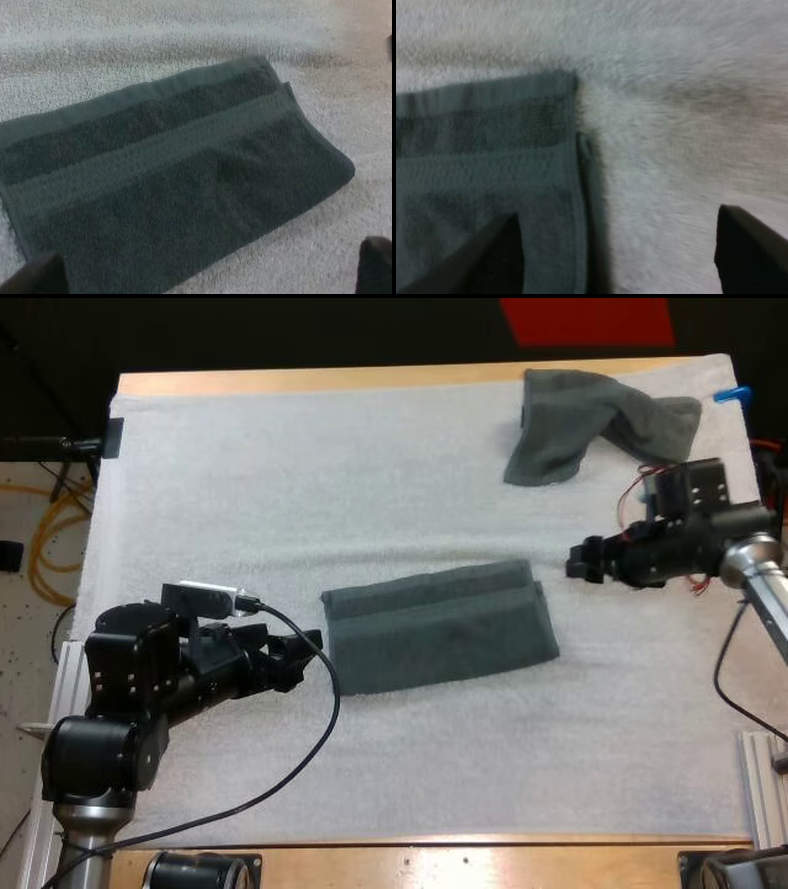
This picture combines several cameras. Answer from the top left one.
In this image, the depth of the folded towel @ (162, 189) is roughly 38.1 cm.
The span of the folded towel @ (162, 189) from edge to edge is 15.5 cm.
